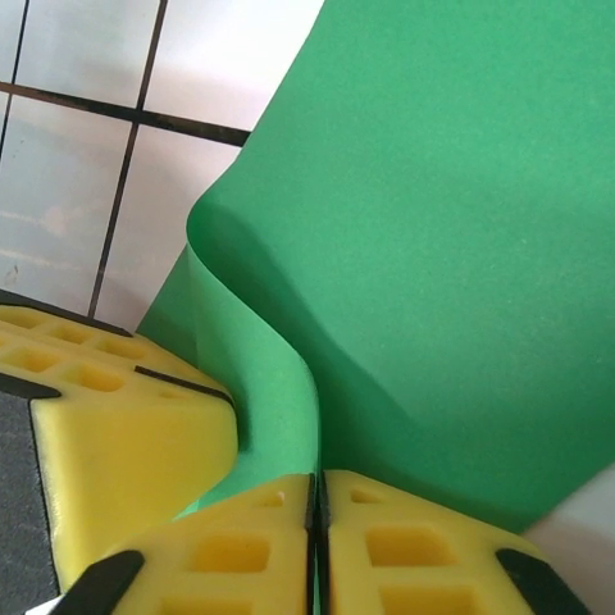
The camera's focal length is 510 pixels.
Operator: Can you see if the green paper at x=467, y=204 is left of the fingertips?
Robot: no
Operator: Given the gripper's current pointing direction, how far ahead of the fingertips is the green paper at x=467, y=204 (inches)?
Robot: Close to 0.6 inches.
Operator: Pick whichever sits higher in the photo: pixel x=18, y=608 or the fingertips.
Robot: The fingertips are higher in the photo.
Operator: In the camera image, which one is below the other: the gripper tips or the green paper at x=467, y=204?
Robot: The gripper tips appear below the green paper at x=467, y=204 in the camera image.
